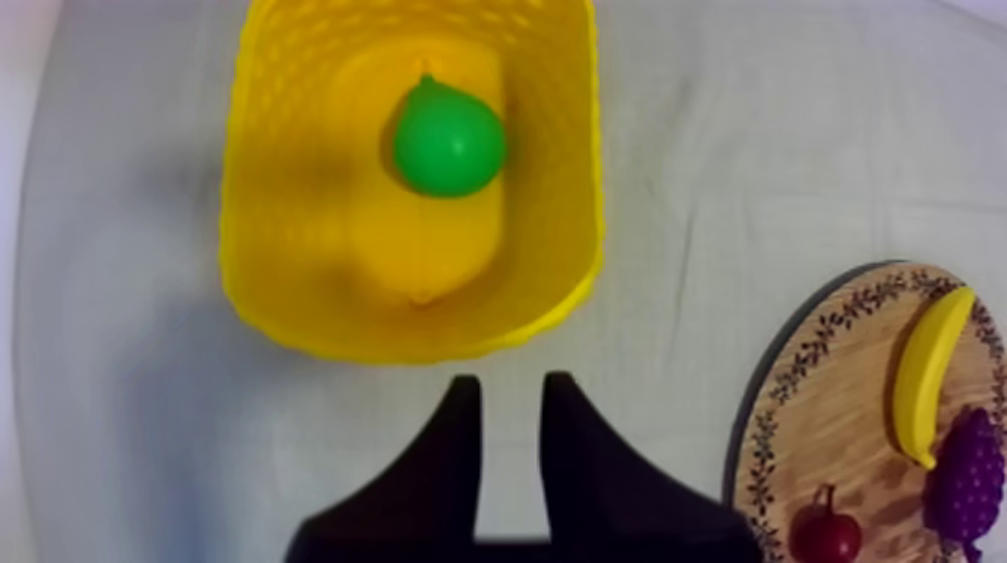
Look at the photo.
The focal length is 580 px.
What vertical direction in the picture is the yellow basket at pixel <300, 225> from the pear, up or down?
A. up
B. down
B. down
Is the pear slimmer than 20 cm?
A. No
B. Yes
B. Yes
